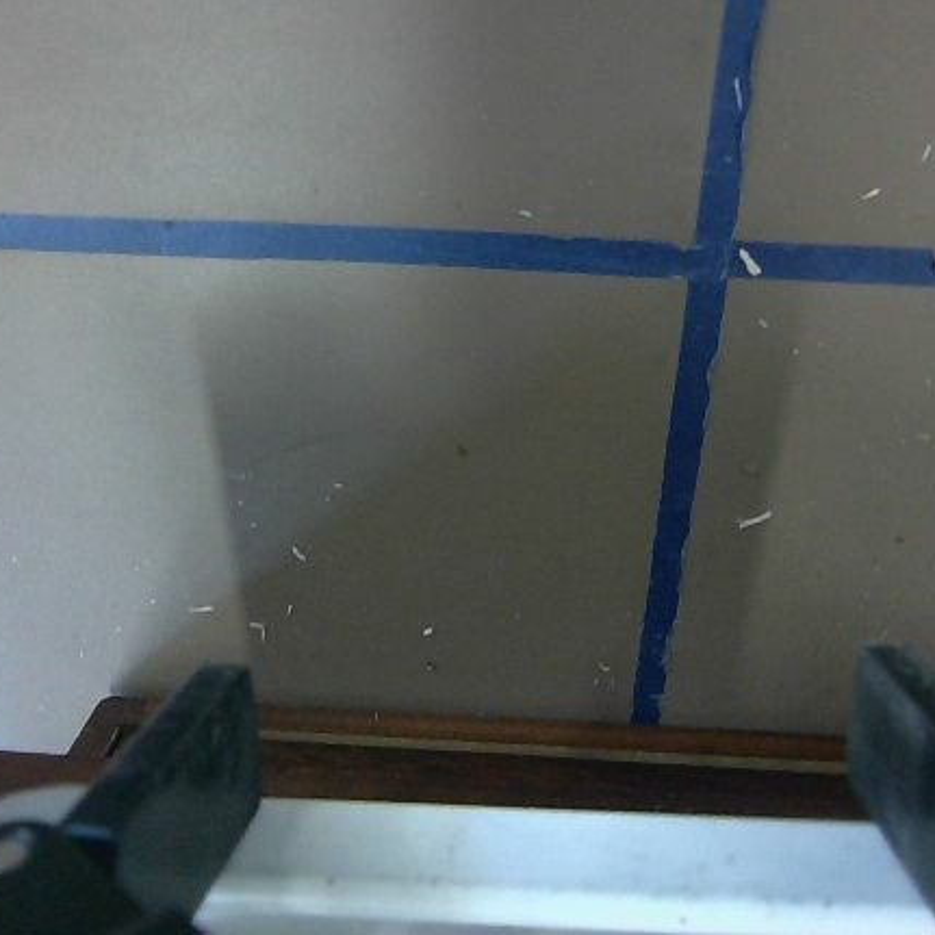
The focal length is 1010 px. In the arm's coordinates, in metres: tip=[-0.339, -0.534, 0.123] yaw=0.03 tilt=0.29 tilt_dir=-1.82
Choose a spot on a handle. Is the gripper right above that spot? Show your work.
Handle: at (521, 857)
Spot straight below the gripper: (560, 337)
Offset right in the image ≈ -0.003 m
Offset up in the image ≈ -0.023 m
Image right, in the arm's axes = (cos(yaw), sin(yaw)) = (cos(0.03), sin(0.03)) = (1.000, 0.030)
Image up, in the arm's axes = (-sin(yaw), cos(yaw)) = (-0.030, 1.000)
Move = offset right · image right + offset up · image up = -0.003 · (1.000, 0.030) + (-0.023) · (-0.030, 1.000) = (-0.002, -0.023) m
New position = tip + move = (-0.339, -0.534) + (-0.002, -0.023) = (-0.341, -0.557) m
Length of the move = √((-0.002)² + (-0.023)²) = 0.023 m
Lined up (within 0.02 m)? 0.023 ≥ 0.02, so no
